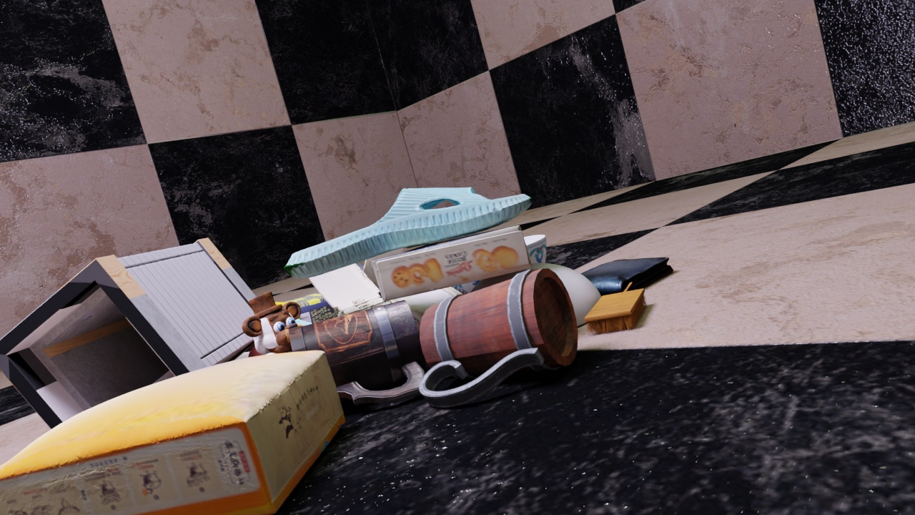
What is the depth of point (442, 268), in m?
0.65
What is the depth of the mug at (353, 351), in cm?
58.3
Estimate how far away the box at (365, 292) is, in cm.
76.8
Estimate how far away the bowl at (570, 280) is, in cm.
69.6
